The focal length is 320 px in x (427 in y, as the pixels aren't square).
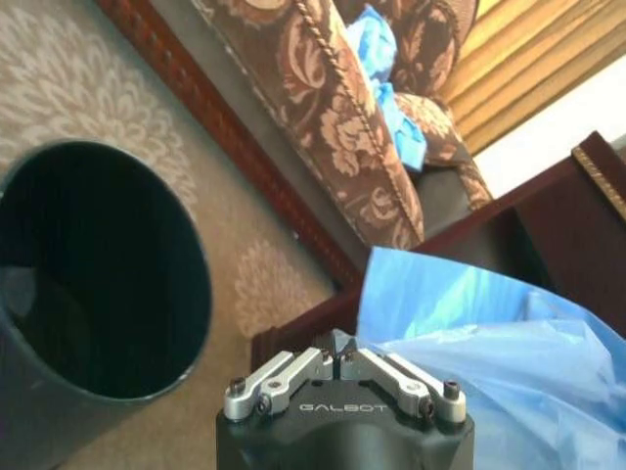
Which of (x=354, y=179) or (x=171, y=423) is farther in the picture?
(x=354, y=179)

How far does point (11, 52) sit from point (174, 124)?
13.77 inches

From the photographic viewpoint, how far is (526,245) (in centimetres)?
59.3

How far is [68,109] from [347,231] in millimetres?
843

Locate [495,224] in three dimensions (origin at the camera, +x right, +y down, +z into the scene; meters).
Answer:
(0.357, -0.020, 0.636)

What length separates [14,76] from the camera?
0.55 m

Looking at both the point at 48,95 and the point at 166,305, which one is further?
the point at 48,95

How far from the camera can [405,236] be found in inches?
44.73

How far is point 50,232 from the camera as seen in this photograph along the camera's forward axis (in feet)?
1.35

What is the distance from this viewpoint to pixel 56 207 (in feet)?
1.26

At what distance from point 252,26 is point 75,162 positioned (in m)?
0.43

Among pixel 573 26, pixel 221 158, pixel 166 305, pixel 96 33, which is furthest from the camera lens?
pixel 573 26

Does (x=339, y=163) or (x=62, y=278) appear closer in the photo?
(x=62, y=278)

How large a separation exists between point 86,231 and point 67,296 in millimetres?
104

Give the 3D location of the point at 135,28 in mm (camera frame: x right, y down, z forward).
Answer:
(-395, -340, 685)

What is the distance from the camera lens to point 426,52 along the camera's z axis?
1486mm

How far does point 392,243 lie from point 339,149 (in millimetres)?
389

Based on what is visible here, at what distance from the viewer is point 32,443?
323 mm

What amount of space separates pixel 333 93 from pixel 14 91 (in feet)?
1.98

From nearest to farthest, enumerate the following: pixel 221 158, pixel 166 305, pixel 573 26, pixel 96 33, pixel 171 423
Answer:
1. pixel 166 305
2. pixel 171 423
3. pixel 96 33
4. pixel 221 158
5. pixel 573 26

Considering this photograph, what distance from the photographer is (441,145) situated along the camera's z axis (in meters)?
1.28

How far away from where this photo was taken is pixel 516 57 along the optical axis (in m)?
2.62

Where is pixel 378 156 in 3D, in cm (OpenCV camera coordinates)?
(17.4, -17.7, 91.6)
